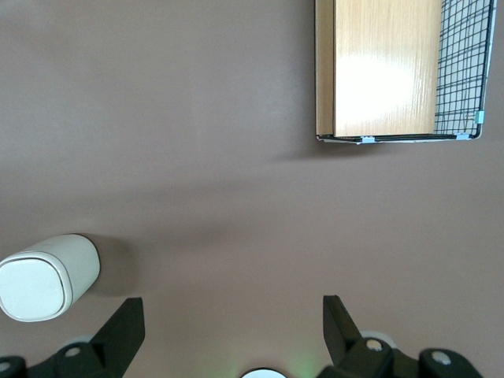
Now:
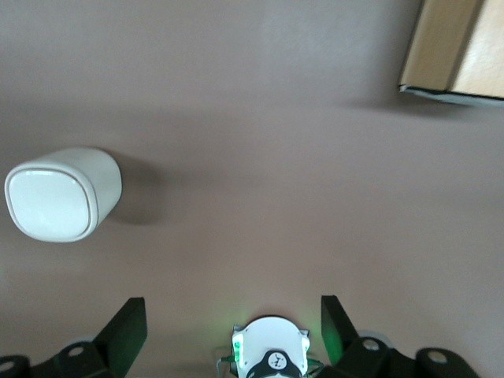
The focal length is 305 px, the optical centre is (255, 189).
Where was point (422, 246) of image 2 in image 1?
[386, 274]
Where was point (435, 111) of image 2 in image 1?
[356, 150]
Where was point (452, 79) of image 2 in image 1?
[333, 127]
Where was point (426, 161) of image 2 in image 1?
[362, 194]
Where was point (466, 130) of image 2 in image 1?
[389, 161]
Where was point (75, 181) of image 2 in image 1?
[49, 264]
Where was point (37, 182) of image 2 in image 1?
[18, 270]
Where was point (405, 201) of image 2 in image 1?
[355, 233]
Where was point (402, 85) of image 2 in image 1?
[317, 136]
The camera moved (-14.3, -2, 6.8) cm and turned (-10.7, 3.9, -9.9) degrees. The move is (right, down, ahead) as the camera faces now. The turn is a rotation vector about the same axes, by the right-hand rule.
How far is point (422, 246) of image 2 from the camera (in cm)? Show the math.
In image 1: (386, 274)
Lens distortion: small
Without the rotation = (386, 274) rotated by (10.7, -3.9, 9.9) degrees = (347, 232)
Parallax in x = 347 - 422 = -75 px
Pixels from centre = 347 - 255 = 92 px
Depth = (focal length · move right - pixels from centre · move ahead) / parallax = (305 · (-14.3) - 92 · 6.8) / (-75) = (-4361.5 - 625.6) / (-75) = -4987.1 / (-75) = 66.5 cm
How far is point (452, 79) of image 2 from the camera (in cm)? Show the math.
In image 1: (333, 127)
Lens distortion: small
Without the rotation = (333, 127) rotated by (10.7, -3.9, 9.9) degrees = (330, 80)
Parallax in x = 330 - 452 = -122 px
Pixels from centre = 330 - 255 = 75 px
Depth = (focal length · move right - pixels from centre · move ahead) / parallax = (305 · (-14.3) - 75 · 6.8) / (-122) = (-4361.5 - 510) / (-122) = -4871.5 / (-122) = 39.9 cm
